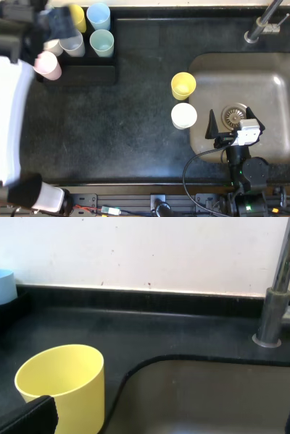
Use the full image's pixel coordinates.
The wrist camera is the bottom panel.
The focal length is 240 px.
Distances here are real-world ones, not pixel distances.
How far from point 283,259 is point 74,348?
1.040ft

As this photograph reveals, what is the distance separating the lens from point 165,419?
0.291 m

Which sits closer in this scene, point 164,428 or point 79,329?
point 164,428

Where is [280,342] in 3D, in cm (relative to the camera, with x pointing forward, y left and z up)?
(38.1, -23.1, -2.9)

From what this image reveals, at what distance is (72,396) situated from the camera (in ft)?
0.670

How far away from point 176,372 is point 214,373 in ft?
0.182

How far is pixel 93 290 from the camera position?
0.512 m

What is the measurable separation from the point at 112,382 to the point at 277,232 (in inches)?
14.96

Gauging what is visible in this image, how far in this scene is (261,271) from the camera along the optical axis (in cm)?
44.0

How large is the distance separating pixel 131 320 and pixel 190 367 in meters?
0.176

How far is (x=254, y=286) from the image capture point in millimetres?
456

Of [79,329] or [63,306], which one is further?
[63,306]

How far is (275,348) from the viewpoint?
368 millimetres

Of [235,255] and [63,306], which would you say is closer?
[235,255]

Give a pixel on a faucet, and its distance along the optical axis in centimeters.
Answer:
(288, 270), 33.8 centimeters

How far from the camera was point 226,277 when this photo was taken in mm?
460

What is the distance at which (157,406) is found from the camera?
12.02 inches

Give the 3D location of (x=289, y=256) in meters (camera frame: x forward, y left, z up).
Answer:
(0.330, -0.214, 0.103)

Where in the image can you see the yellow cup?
(65,389)
